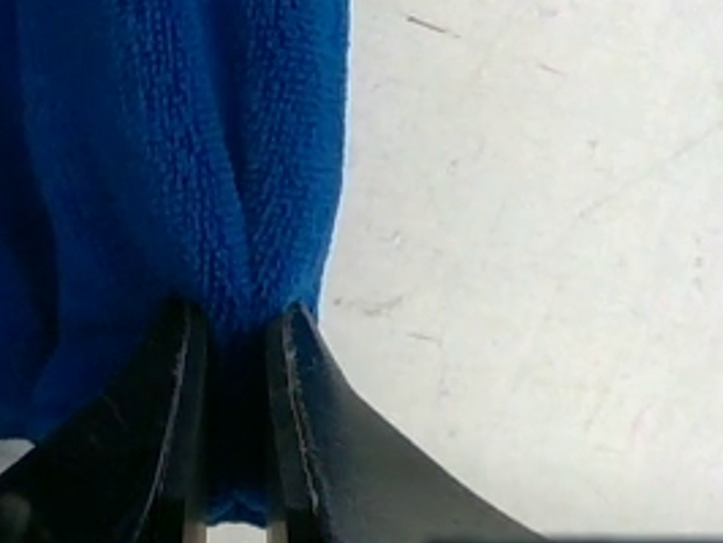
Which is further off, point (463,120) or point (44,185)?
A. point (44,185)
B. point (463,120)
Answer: B
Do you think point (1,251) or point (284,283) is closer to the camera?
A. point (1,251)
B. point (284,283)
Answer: B
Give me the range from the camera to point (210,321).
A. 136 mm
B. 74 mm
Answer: A
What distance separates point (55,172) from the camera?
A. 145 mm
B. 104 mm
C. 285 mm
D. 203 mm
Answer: A
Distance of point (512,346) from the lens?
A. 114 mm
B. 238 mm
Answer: B
